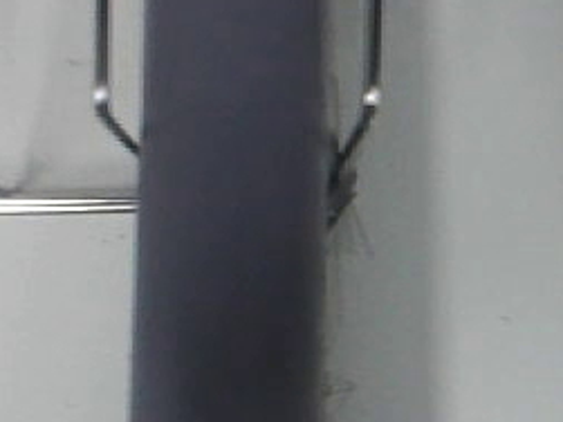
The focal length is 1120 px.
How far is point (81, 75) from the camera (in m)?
0.26
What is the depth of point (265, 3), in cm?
15.9
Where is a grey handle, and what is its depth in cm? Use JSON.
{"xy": [229, 250], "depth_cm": 15.6}
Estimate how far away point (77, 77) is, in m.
0.26
